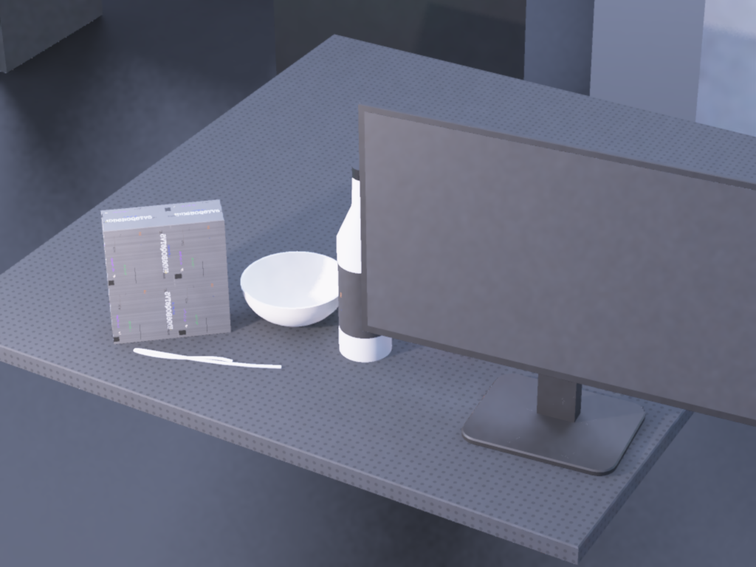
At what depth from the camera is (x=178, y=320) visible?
2.954m

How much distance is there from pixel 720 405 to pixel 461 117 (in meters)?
1.061

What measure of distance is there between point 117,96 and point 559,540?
2.853 m

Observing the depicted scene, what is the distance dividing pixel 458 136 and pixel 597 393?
0.454m

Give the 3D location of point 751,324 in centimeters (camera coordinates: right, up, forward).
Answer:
(47.0, -5.2, 255.6)

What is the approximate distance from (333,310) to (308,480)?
89.5 centimetres

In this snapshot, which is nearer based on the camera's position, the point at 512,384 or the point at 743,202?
the point at 743,202

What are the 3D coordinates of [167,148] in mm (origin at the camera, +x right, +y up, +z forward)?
(-511, 327, 4918)

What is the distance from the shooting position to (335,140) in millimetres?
3484

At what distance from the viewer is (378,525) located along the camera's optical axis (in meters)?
3.689

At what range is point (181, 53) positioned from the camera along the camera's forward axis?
5.367 metres

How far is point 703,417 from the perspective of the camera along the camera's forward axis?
12.995ft

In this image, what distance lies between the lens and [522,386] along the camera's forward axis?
2.840 metres

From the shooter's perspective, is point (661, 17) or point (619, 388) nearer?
point (619, 388)

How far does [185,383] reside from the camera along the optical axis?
9.423 feet

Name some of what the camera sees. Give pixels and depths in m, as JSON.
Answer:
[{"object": "box", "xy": [167, 271], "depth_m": 2.907}]

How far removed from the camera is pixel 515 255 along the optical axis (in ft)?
8.717

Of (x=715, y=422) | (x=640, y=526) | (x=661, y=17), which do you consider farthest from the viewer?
(x=661, y=17)
